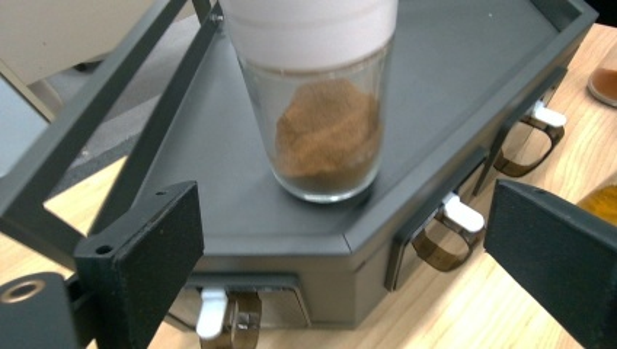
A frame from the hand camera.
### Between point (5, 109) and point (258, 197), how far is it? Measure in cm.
roughly 141.5cm

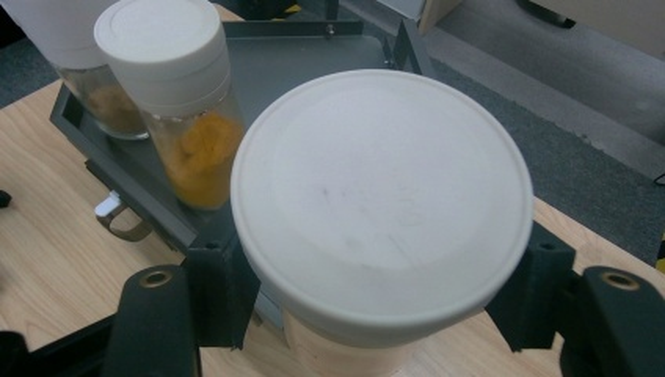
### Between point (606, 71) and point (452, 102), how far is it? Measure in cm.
roughly 188.1cm

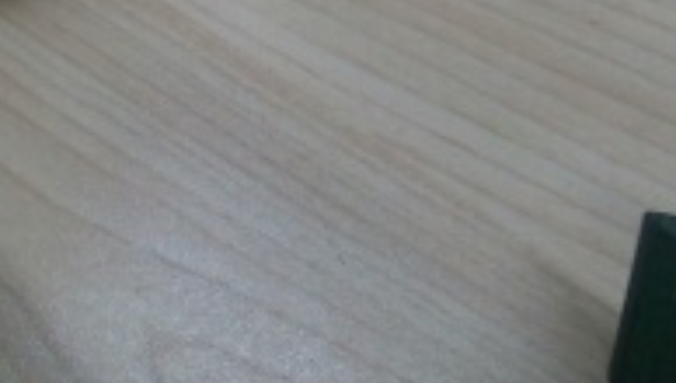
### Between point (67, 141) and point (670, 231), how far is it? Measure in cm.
roughly 9.8cm

